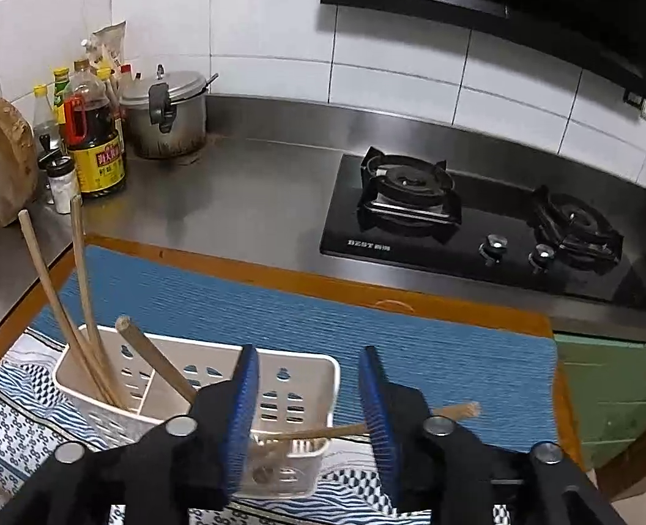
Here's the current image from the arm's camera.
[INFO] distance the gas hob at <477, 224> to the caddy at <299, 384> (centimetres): 61.0
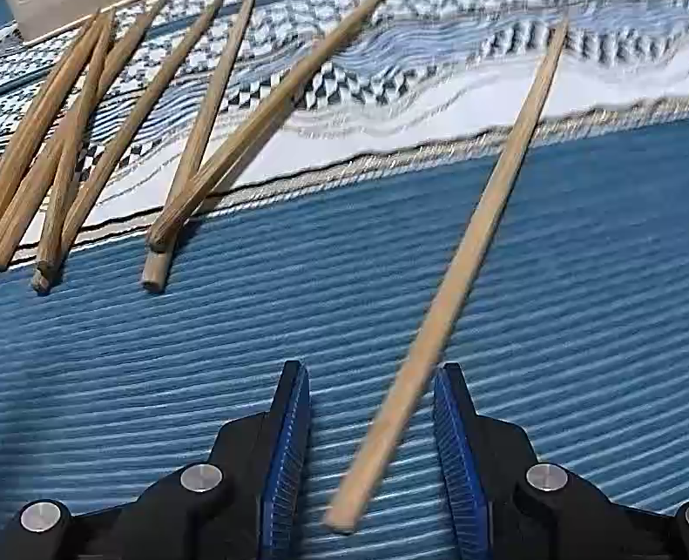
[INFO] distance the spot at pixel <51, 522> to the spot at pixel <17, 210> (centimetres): 18.6
